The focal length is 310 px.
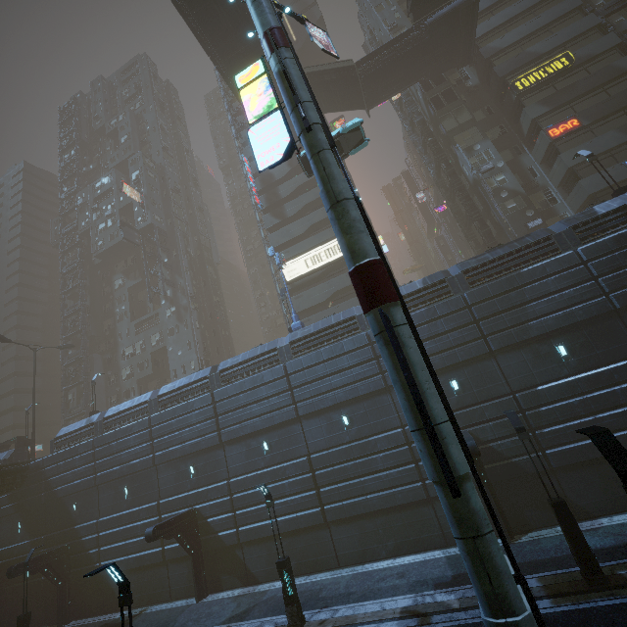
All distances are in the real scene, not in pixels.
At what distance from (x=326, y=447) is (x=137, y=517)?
15.2m

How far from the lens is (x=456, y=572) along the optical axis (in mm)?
13477

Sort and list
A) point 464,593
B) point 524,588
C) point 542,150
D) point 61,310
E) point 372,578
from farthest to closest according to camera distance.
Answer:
point 61,310, point 542,150, point 372,578, point 464,593, point 524,588

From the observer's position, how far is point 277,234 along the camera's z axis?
3834 centimetres

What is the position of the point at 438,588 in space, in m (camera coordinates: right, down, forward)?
(5.09, 11.20, 12.78)

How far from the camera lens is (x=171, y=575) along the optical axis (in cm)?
2073

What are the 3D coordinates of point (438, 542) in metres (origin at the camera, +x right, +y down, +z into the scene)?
(6.40, 11.72, 16.06)

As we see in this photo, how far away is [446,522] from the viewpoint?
53.0 feet

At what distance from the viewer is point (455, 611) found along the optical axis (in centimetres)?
1118

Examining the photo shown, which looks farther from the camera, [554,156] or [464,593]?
[554,156]

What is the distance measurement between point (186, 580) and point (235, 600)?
4.88 metres

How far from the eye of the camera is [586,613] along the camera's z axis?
366 inches

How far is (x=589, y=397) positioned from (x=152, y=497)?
2765 cm

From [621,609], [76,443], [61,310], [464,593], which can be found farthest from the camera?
[61,310]

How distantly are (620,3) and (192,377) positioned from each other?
178 feet

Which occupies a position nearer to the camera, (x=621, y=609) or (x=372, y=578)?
(x=621, y=609)

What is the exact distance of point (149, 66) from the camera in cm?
6262

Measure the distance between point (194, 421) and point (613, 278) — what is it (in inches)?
1045

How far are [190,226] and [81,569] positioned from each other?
48061mm

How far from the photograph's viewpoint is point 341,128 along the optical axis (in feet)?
61.0

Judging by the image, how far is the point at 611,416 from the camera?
578 inches

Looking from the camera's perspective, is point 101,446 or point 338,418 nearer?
point 338,418

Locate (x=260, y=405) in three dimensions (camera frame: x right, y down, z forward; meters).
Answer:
(-3.60, 6.17, 21.12)
